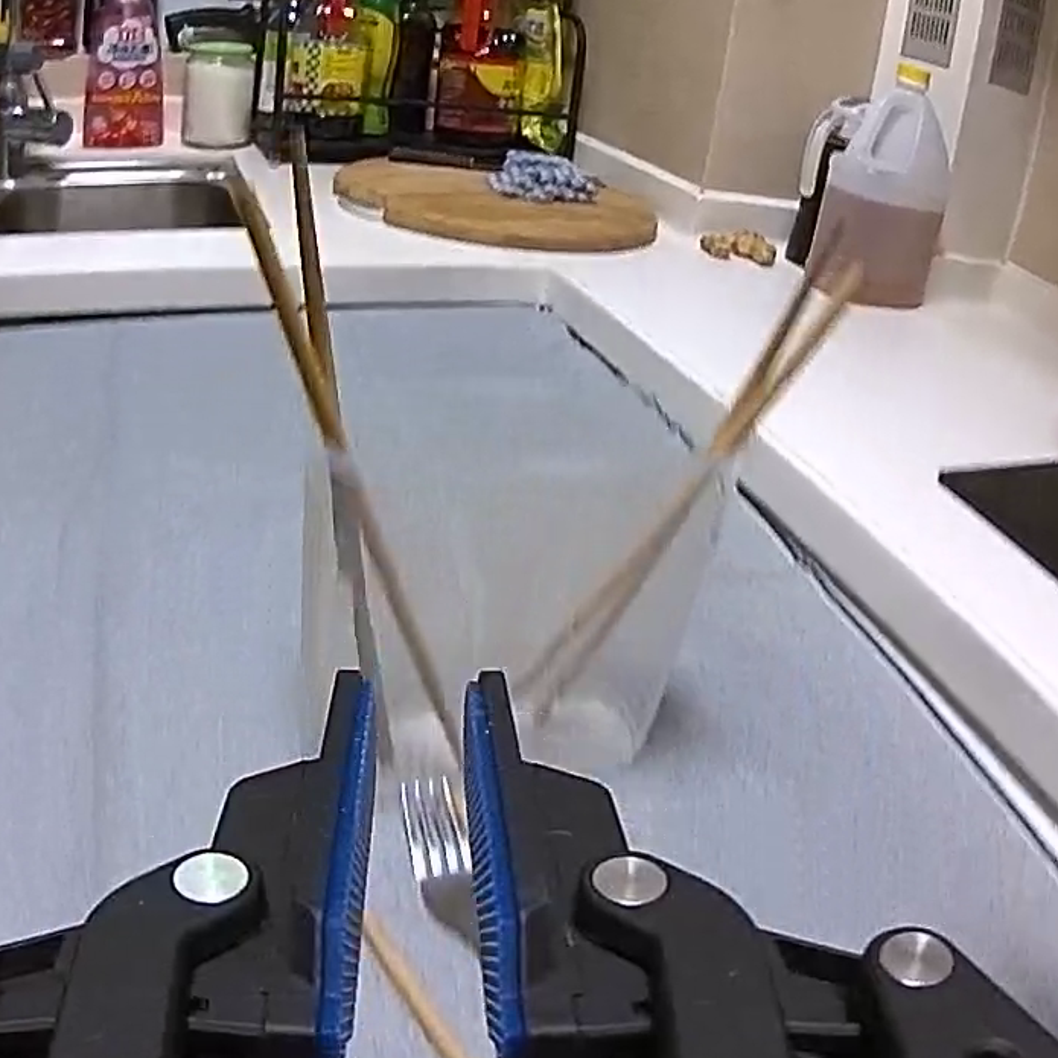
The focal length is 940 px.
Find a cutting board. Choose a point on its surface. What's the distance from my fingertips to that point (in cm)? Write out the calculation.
Where the fingertips would meet: at (421, 706), depth ≈ 13.1 cm
Cutting board: at (500, 206), depth ≈ 92.0 cm
Ahead = object depth - fingertip depth = 92.0 - 13.1 = 78.9 cm
Right of the fingertips ≈ 7.8 cm
Down from the fingertips ≈ -29.4 cm
Straight-line distance = √(ahead² + right² + down²) = √(78.9² + 7.8² + (-29.4)²) = 84.6 cm
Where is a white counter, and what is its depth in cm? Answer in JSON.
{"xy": [880, 465], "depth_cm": 53.0}
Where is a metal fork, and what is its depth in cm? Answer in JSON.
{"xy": [439, 845], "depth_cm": 32.3}
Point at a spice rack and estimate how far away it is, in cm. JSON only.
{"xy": [423, 8], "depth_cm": 113.1}
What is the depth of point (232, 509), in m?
0.51
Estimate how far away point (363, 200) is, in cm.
92.3
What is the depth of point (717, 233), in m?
0.95
